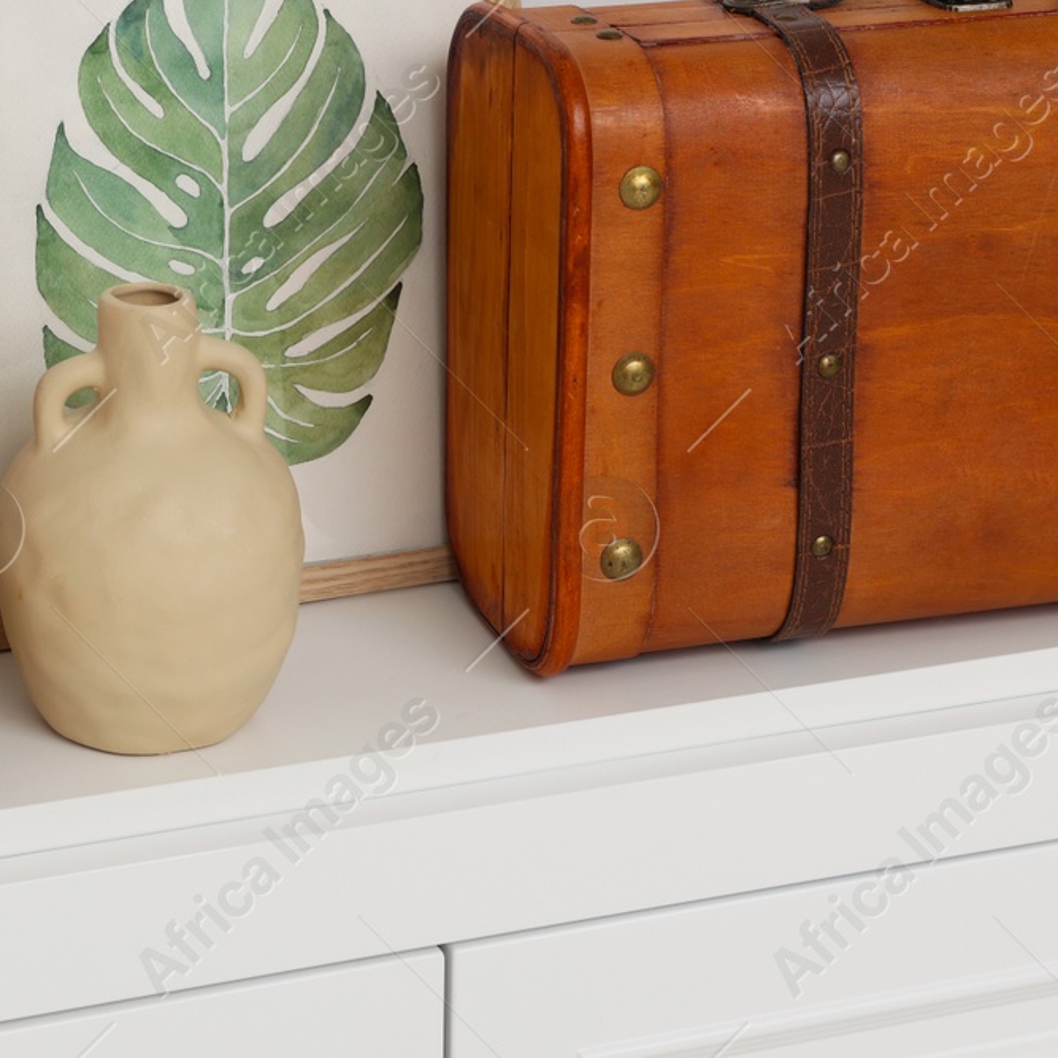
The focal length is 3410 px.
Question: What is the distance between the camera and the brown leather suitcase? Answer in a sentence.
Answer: The distance from the camera to the brown leather suitcase is 1.31 m.

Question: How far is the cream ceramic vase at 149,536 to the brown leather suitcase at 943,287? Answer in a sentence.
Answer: The segment joining the cream ceramic vase at 149,536 and the brown leather suitcase at 943,287 has a length of 0.32 m.

